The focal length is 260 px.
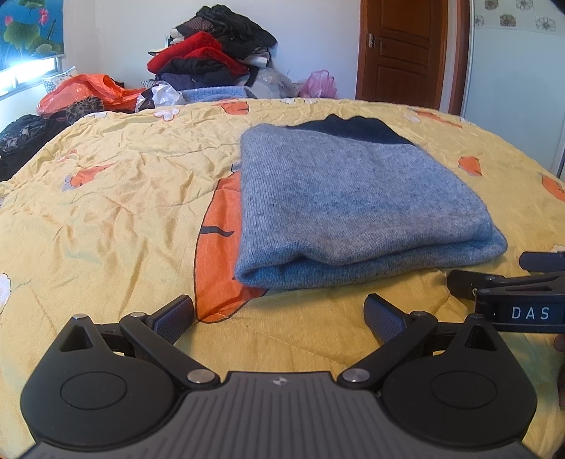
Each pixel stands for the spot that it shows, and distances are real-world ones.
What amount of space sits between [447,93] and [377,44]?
852 mm

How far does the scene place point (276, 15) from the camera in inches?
67.41

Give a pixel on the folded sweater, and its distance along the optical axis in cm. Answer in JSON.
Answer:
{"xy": [346, 198], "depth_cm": 18.9}

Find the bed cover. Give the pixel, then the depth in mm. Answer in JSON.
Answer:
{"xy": [106, 212], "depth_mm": 220}

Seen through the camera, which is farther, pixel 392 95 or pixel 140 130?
pixel 392 95

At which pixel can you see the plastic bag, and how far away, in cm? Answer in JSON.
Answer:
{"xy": [85, 90], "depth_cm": 67.9}

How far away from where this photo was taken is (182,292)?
0.155 meters

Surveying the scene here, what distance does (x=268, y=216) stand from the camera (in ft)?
0.508

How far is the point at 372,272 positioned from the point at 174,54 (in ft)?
6.253

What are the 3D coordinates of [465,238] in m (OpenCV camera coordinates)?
(0.136, 0.002, 0.157)

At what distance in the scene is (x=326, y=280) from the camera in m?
0.152

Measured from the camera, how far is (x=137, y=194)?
0.817 ft

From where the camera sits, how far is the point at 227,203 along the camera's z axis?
0.755 feet

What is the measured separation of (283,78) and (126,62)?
166.9 cm

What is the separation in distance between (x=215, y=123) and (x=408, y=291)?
451 millimetres

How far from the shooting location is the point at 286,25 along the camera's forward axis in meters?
1.776

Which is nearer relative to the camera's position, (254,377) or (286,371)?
(254,377)

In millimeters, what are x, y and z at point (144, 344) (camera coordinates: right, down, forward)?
(-43, 35, 72)

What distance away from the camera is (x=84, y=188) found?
26.6 cm

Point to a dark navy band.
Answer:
(357, 129)

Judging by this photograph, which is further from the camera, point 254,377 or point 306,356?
point 306,356
